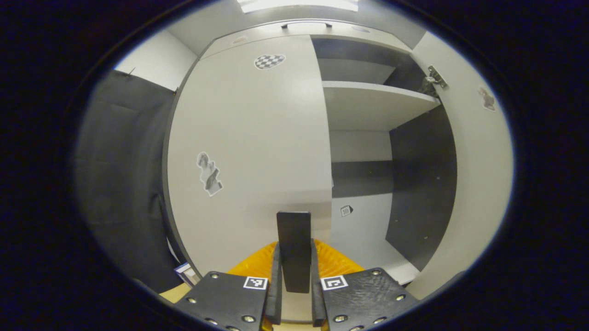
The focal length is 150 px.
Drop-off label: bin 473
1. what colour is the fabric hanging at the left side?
Dark grey or black
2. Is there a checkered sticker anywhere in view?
Yes, there is.
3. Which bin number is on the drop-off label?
The drop-off label says bin 473.
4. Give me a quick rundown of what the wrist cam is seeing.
The camera faces a pale cabinet with a flat panel on the left and an open section with a shelf on the right. A gripper with a dark block between its fingers and orange material around them is at the bottom. Dark fabric hangs on the left, and the frame has a black fisheye border.
5. I'm checking: the pale shelf @ (372,94) further than 3 inches from the camera? True or false?
True.
